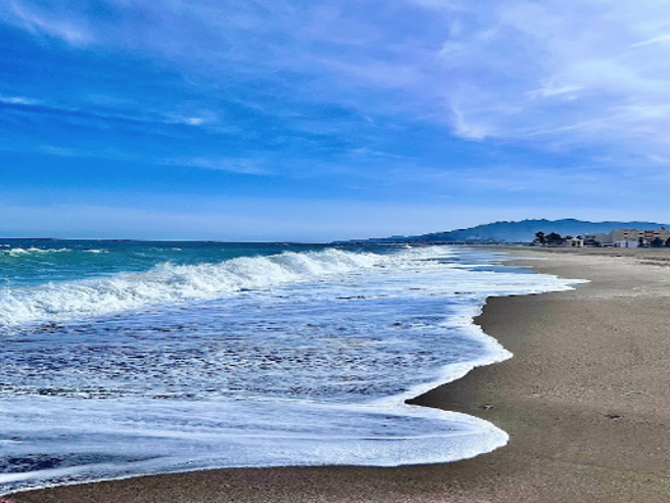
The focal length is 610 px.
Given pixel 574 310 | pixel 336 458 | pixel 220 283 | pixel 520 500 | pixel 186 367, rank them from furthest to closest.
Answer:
pixel 220 283, pixel 574 310, pixel 186 367, pixel 336 458, pixel 520 500

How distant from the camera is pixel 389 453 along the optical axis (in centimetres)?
437

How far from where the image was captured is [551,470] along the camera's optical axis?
13.2ft

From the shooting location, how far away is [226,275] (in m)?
24.3

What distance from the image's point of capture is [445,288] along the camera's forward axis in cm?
1884

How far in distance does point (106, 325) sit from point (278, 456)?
810 centimetres

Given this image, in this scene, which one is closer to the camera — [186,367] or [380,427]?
[380,427]

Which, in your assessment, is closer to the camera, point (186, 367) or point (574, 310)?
point (186, 367)

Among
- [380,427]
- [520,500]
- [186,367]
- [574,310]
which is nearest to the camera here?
[520,500]

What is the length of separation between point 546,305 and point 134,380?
32.8ft

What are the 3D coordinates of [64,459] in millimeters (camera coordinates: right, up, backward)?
(-1871, -1440, -4183)

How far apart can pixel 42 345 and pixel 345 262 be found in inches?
1389

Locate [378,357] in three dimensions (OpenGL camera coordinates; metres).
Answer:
(0.56, -1.38, -8.03)

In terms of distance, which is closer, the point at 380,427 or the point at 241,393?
the point at 380,427

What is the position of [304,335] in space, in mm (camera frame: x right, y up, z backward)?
(-487, -1356, -9833)

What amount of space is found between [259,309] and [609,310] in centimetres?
737

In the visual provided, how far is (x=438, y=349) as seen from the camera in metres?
8.57

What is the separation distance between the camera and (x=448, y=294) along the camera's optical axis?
16.7 meters

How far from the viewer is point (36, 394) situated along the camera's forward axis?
6068 mm

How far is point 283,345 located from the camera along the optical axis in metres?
8.96

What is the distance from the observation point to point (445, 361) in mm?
7721

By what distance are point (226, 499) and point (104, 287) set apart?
15.0 meters

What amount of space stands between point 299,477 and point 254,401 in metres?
2.06
